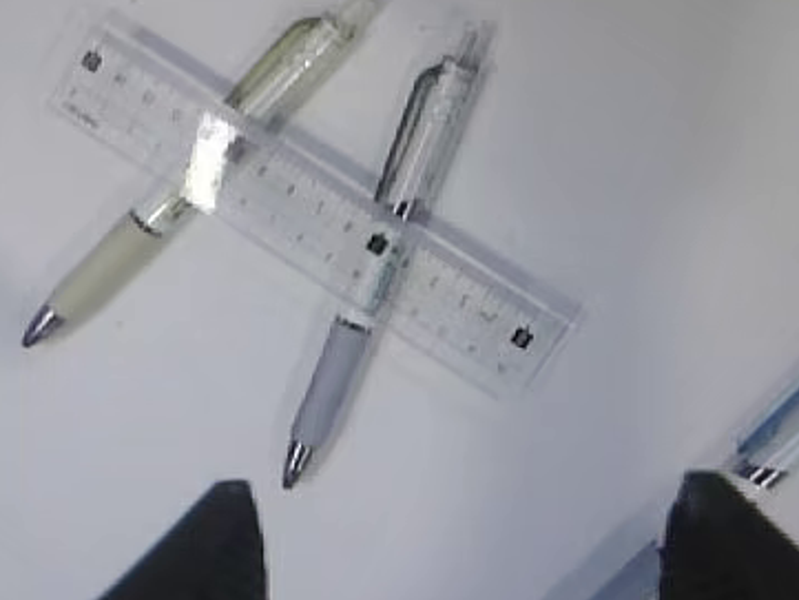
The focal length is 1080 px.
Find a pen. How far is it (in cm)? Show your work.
Pixel: (441, 98)
Opposite edges: (309, 465), (460, 42)
Apparent size = sqrt((460 - 309)^2 + (465 - 42)^2) = 449 px
Physical size: about 13.5 cm
Depth = focal length * physical size / apparent size = 1080 * 13.5 / 449 = 32.5 cm
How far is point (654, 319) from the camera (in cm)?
31.8
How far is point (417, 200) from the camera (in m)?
0.317
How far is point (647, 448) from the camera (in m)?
0.321
